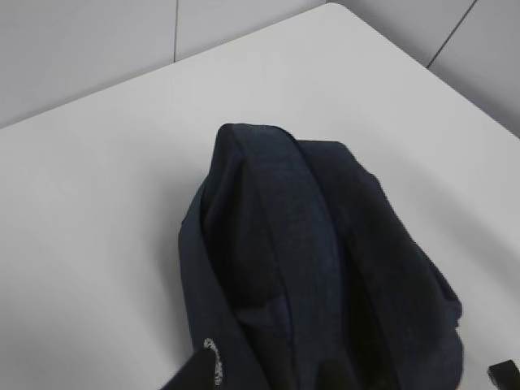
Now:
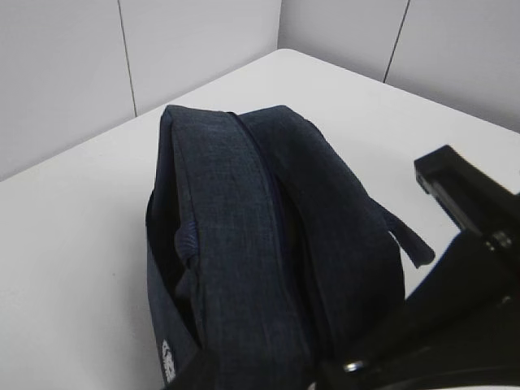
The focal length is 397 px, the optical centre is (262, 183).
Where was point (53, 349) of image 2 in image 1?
[117, 283]
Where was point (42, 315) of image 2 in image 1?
[111, 251]
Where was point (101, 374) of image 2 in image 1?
[153, 314]
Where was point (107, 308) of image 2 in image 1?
[164, 259]
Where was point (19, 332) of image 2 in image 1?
[91, 261]
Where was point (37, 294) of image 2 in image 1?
[109, 231]
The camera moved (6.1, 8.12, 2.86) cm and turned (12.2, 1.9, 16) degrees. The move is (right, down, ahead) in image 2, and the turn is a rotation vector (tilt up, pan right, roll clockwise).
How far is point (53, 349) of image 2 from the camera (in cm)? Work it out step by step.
Same point in image 1: (117, 283)
Lens distortion: small
With the camera's turn undone = (117, 283) rotated by (-12.2, -1.9, -16) degrees = (137, 424)
Shift in x = 137 - 53 = 84 px
Pixels from centre = 137 - 262 = -125 px
Depth = (focal length * move right - pixels from centre * move ahead) / shift = (397 * 6.1 - (-125) * 2.86) / 84 = (2421.7 - (-357.5)) / 84 = 2779.2 / 84 = 33.1 cm
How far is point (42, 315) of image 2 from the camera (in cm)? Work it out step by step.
Same point in image 1: (111, 251)
Lens distortion: small
With the camera's turn undone = (111, 251) rotated by (-12.2, -1.9, -16) degrees = (123, 389)
Shift in x = 123 - 42 = 81 px
Pixels from centre = 123 - 262 = -139 px
Depth = (focal length * move right - pixels from centre * move ahead) / shift = (397 * 6.1 - (-139) * 2.86) / 81 = (2421.7 - (-397.54)) / 81 = 2819.24 / 81 = 34.8 cm
